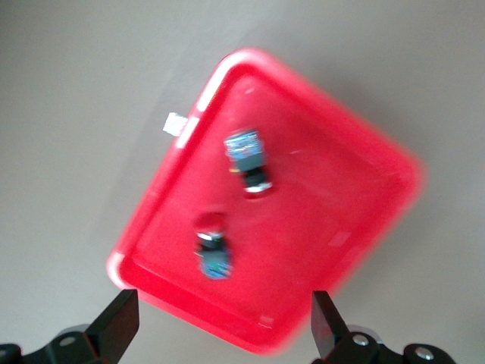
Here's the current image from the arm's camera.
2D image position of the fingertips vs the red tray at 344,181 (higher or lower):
Lower
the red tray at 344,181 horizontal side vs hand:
Right
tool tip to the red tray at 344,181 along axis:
20 cm
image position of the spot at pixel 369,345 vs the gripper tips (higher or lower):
Lower
